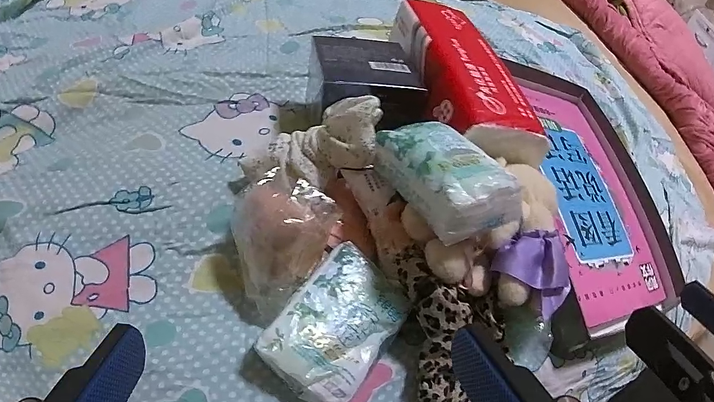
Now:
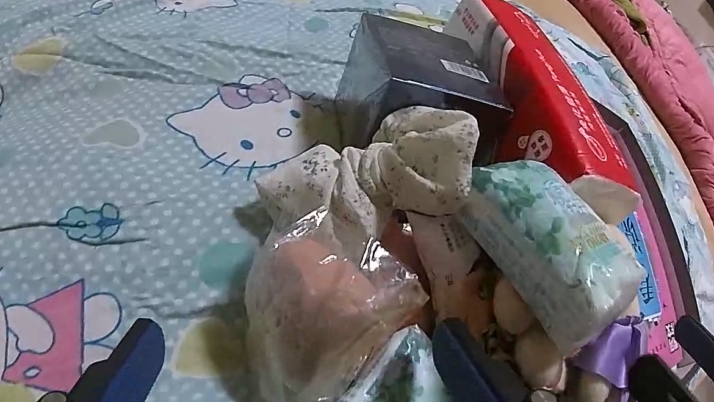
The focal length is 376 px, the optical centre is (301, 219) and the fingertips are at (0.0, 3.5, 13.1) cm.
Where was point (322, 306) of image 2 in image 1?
[273, 221]
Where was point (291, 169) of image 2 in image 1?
[260, 150]
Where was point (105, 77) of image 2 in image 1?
[131, 105]
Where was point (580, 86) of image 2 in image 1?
[496, 61]
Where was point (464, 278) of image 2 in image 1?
[385, 209]
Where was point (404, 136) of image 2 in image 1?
[330, 118]
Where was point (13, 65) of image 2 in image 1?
[60, 101]
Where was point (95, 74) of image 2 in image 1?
[124, 103]
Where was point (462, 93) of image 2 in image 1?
[381, 83]
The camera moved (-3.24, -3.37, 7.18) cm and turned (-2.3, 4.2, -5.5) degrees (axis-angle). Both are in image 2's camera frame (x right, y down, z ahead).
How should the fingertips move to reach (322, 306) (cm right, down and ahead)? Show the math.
Match in image 1: (273, 221)
Lens distortion: small
Corrected for the turn = (273, 221) rotated by (2.3, -4.2, 5.5) degrees = (246, 202)
Shift in y = 202 - 306 = -104 px
Pixels from centre = 202 - 219 = -17 px
Depth = (focal length * move down - pixels from centre * move ahead) / shift = (376 * (-3.37) - (-17) * 7.18) / (-104) = (-1267.12 - (-122.06)) / (-104) = -1145.06 / (-104) = 11.0 cm
Right of the camera = (x - centre x) * depth / focal length = (322 - 301) * 11.0 / 376 = 0.6 cm
Down from the camera = (y - centre y) * depth / focal length = (306 - 219) * 11.0 / 376 = 2.5 cm
From the fingertips = (right, down, depth) - fingertips = (0.6, 2.5, 11.0) - (0.0, 3.5, 13.1) = (0.6, -1.0, -2.1) cm
Between the fingers? maybe
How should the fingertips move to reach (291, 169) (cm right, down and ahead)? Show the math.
Match in image 1: (260, 150)
Lens distortion: small
Corrected for the turn = (260, 150) rotated by (2.3, -4.2, 5.5) degrees = (239, 128)
Shift in x = 239 - 291 = -52 px
Pixels from centre = 239 - 301 = -62 px
Depth = (focal length * move right - pixels from centre * move ahead) / shift = (376 * (-3.24) - (-62) * 7.18) / (-52) = (-1218.24 - (-445.16)) / (-52) = -773.08 / (-52) = 14.9 cm
Right of the camera = (x - centre x) * depth / focal length = (291 - 301) * 14.9 / 376 = -0.4 cm
Down from the camera = (y - centre y) * depth / focal length = (169 - 219) * 14.9 / 376 = -2.0 cm
From the fingertips = (right, down, depth) - fingertips = (-0.4, -2.0, 14.9) - (0.0, 3.5, 13.1) = (-0.4, -5.5, 1.8) cm
Between the fingers? no
